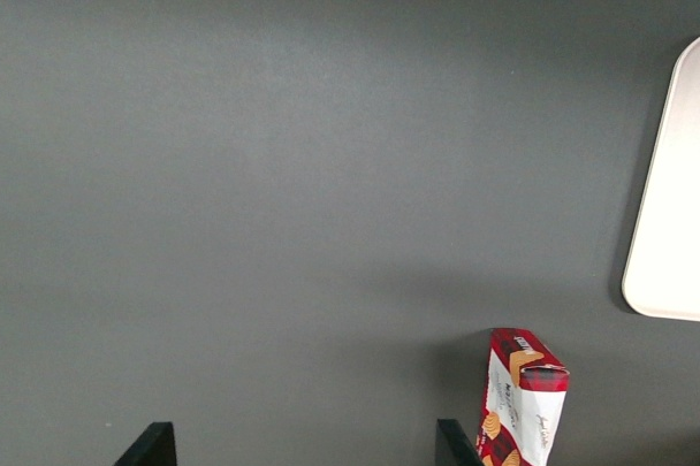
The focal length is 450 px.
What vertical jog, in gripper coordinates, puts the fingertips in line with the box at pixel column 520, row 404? down by 9.6 cm
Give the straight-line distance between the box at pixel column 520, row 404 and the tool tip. 30.3 cm
